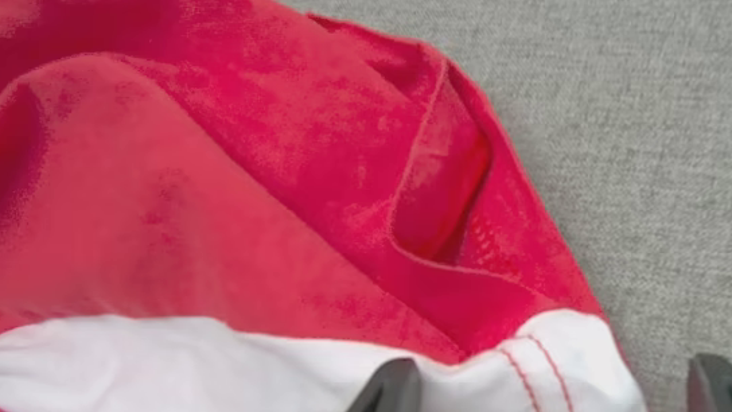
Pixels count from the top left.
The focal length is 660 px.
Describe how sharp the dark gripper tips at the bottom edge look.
The dark gripper tips look soft and blurry.
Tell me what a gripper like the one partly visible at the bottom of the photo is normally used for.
It is used for grasping and moving objects.
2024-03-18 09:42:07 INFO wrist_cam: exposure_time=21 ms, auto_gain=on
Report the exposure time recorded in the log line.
21 ms
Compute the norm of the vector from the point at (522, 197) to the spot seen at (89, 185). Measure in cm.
9.5
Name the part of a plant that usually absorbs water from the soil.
The roots
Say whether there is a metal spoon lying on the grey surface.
No, there is no metal spoon in view.
